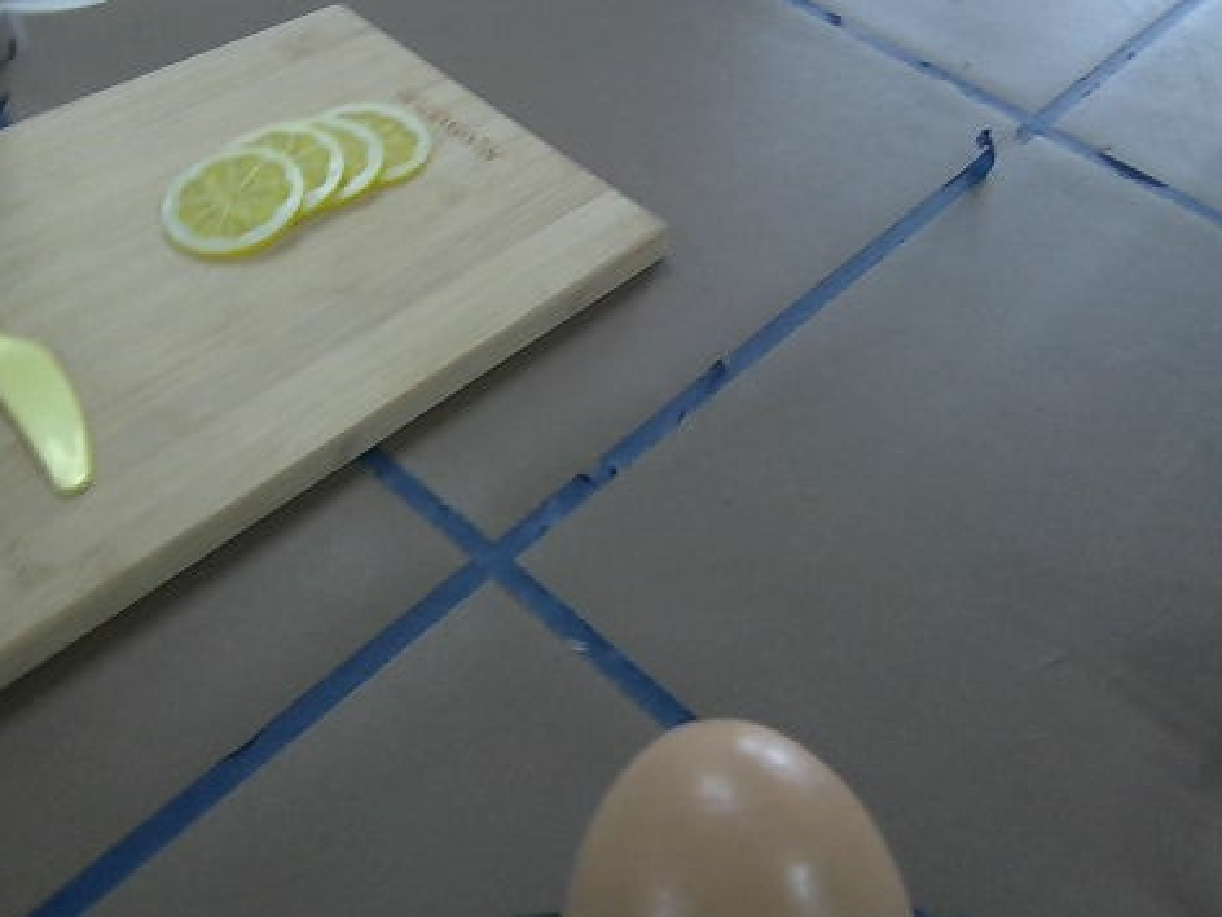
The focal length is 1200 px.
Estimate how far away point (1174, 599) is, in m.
0.435
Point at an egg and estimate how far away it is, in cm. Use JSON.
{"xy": [726, 840], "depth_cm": 15.0}
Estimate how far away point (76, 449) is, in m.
0.406
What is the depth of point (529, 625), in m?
0.398
